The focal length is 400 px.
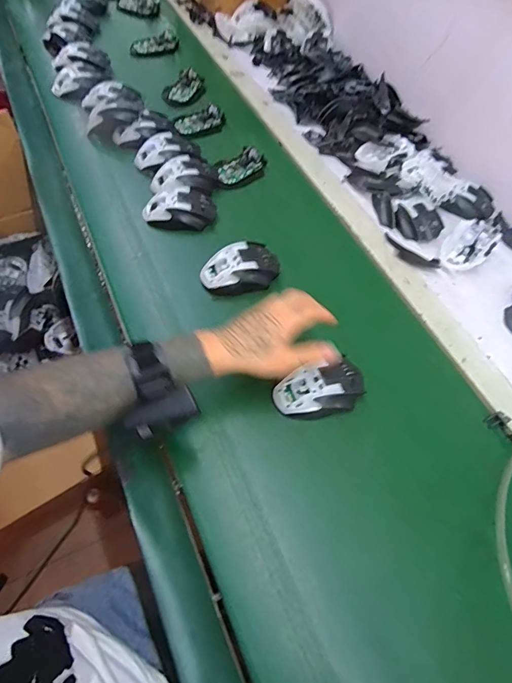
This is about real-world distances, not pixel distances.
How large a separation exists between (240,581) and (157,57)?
3.528ft

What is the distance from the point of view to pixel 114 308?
572mm

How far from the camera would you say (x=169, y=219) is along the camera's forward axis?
2.061 ft

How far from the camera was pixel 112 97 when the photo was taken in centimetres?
75.0

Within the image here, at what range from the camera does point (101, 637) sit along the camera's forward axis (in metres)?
0.44

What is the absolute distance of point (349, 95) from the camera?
849mm

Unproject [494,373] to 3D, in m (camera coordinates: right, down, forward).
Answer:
(0.333, 0.044, 0.555)

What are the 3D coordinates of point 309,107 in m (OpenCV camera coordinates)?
(0.113, -0.496, 0.842)

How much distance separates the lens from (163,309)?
57.1 centimetres

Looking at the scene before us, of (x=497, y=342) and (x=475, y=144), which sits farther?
(x=475, y=144)

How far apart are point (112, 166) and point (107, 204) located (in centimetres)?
10.0

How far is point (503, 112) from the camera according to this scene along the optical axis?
685 millimetres

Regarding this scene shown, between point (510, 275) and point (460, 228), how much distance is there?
0.368 ft

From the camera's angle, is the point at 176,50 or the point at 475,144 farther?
the point at 176,50

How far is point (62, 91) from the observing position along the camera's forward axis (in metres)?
0.80

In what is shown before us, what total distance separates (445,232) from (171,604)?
0.66 metres

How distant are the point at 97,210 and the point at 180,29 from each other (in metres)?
0.77

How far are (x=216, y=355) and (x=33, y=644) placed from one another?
26.4 centimetres

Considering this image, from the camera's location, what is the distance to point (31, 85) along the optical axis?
0.81 meters

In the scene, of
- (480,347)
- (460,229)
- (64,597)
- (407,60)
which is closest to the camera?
(64,597)

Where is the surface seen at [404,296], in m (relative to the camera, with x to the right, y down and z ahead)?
(0.228, -0.070, 0.610)

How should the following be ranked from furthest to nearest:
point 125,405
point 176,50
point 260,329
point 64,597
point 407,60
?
point 176,50 → point 407,60 → point 64,597 → point 260,329 → point 125,405

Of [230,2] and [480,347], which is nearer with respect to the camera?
[480,347]
